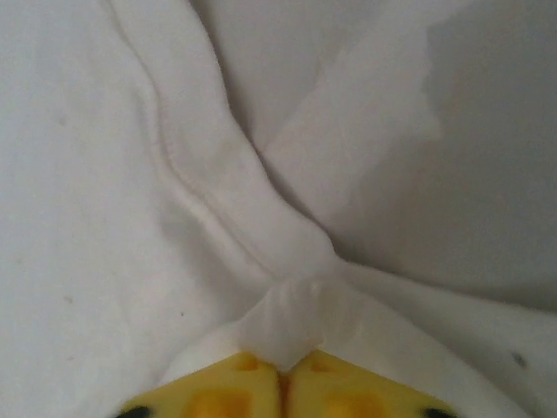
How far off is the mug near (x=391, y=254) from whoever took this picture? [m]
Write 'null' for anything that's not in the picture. null
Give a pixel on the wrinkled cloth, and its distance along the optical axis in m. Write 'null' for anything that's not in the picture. (x=80, y=182), 0.148m
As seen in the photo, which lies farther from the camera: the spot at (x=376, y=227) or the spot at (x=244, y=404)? the spot at (x=376, y=227)
